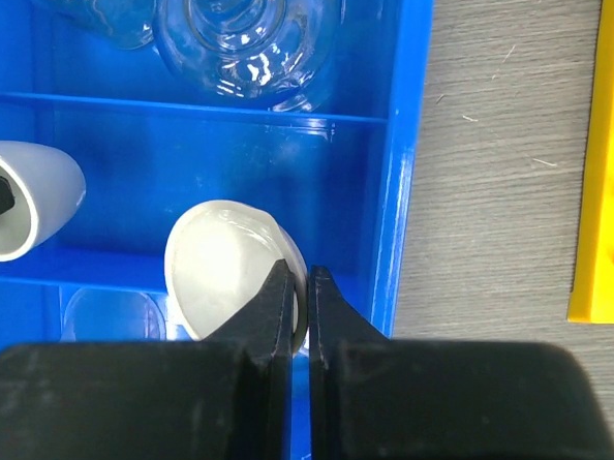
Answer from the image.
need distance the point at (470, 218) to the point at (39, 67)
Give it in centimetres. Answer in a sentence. A straight line from the point at (470, 218) to the point at (39, 67) would be 24.8 centimetres long.
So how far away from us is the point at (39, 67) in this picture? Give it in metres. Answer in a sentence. The point at (39, 67) appears at a camera distance of 0.214 metres.
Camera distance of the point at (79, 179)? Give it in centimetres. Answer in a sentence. The camera sees the point at (79, 179) at a depth of 17.7 centimetres.
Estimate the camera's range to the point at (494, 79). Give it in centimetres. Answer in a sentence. The range from the camera to the point at (494, 79) is 21.2 centimetres.
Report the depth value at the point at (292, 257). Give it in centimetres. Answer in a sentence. Relative to the camera, the point at (292, 257) sits at a depth of 14.6 centimetres.
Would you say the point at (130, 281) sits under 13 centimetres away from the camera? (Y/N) N
